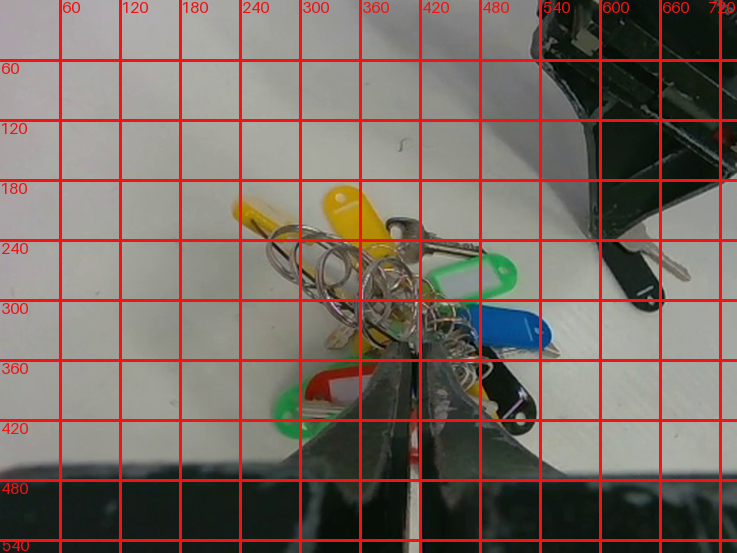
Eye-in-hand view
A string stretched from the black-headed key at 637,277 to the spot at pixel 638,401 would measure 6.5 cm.
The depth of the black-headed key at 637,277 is 29.7 cm.
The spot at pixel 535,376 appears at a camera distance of 27.4 cm.
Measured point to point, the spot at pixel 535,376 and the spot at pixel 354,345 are 8.7 cm apart.
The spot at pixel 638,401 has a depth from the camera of 27.6 cm.
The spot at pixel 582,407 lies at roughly 27.1 cm from the camera.
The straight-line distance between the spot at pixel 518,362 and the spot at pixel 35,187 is 23.1 cm.
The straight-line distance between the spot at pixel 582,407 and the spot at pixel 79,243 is 23.7 cm.
